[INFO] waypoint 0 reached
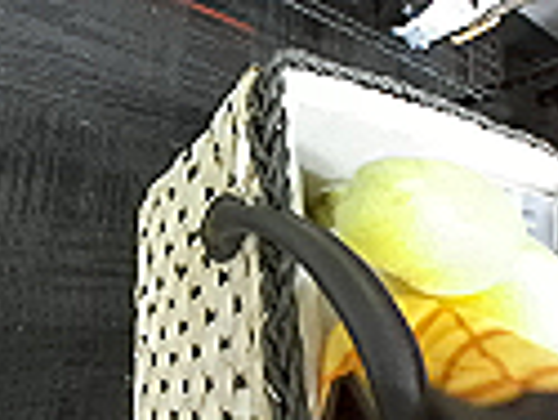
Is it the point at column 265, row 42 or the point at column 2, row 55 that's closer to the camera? point at column 2, row 55
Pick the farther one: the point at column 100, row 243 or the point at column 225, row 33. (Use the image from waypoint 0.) point at column 225, row 33
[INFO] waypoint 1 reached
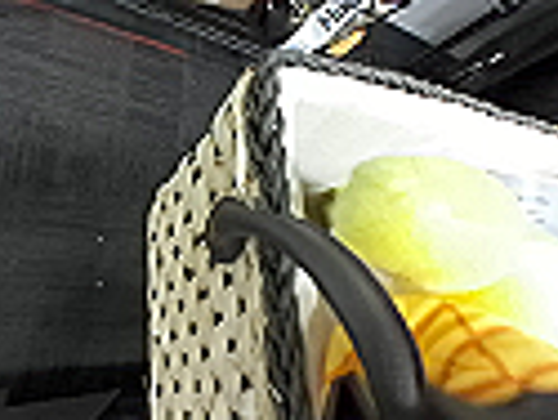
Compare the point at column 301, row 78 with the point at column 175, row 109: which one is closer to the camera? point at column 301, row 78
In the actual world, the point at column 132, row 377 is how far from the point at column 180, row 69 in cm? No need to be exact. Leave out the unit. 73
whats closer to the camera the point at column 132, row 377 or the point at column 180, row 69 point at column 132, row 377
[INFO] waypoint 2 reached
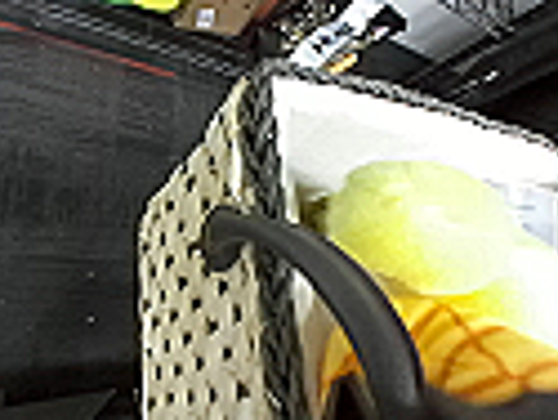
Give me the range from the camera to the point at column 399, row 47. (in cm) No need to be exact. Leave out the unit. 145
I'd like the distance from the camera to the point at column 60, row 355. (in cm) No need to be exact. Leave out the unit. 75
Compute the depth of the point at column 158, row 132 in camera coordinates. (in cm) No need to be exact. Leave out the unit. 96
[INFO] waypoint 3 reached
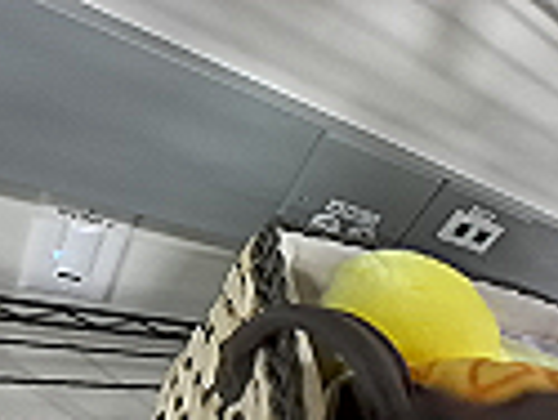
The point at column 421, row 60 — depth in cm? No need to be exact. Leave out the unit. 33
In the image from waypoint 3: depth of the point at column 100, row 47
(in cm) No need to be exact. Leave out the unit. 24
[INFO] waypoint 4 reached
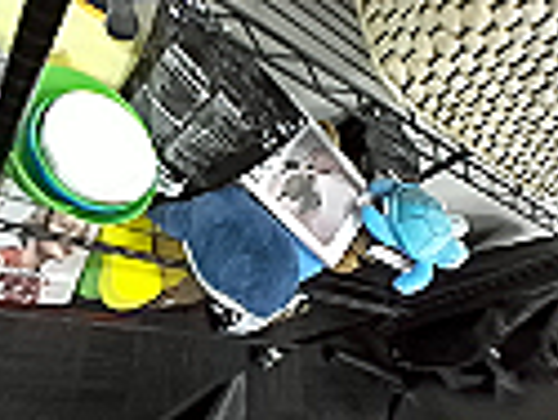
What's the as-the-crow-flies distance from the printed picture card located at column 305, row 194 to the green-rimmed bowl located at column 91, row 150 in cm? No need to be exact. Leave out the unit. 33
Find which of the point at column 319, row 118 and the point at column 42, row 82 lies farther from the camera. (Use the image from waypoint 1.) point at column 42, row 82
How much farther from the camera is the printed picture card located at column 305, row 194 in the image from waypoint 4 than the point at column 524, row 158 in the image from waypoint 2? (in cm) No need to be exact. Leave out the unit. 34
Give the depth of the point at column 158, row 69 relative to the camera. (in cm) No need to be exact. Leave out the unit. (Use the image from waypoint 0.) 67
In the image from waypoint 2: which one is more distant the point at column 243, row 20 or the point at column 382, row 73 point at column 382, row 73
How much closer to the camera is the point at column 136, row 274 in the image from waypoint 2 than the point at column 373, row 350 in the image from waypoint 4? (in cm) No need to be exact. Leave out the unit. 85
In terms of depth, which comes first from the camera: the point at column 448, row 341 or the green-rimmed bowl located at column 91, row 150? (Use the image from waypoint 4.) green-rimmed bowl located at column 91, row 150
